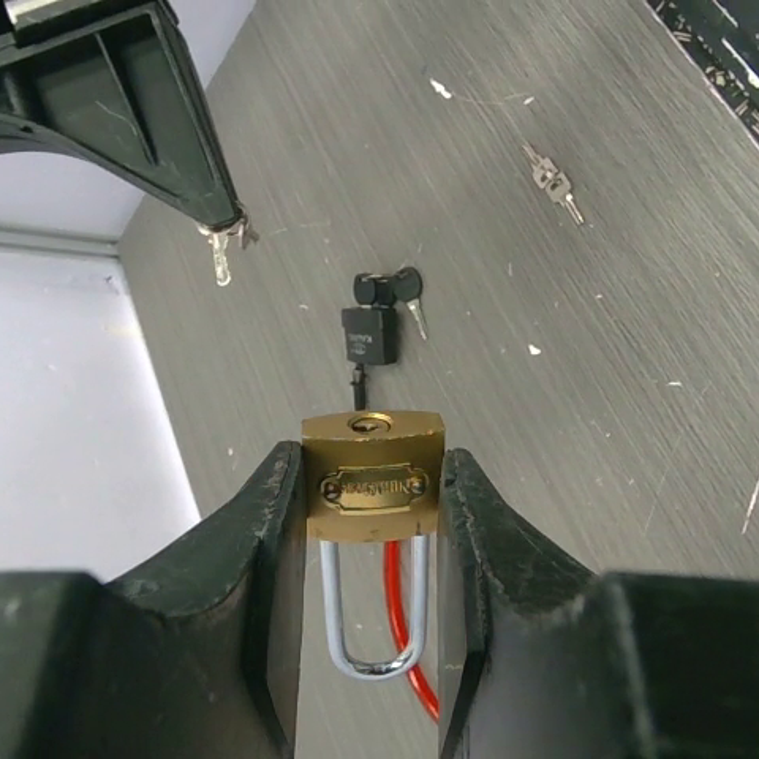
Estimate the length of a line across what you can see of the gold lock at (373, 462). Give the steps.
Real size ≈ 2.7 cm
Edges: (373, 411), (373, 541)
Size in pixels = 541 - 411 = 130 px
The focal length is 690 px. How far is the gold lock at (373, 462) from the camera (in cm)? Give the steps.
Depth = focal length × real size / size in pixels = 690 × 2.7 / 130 = 14.3 cm
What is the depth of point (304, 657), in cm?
70.9
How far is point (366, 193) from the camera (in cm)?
63.0
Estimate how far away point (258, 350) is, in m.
0.76
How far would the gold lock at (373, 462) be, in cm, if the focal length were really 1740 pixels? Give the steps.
Depth = focal length × real size / size in pixels = 1740 × 2.7 / 130 = 36.1 cm
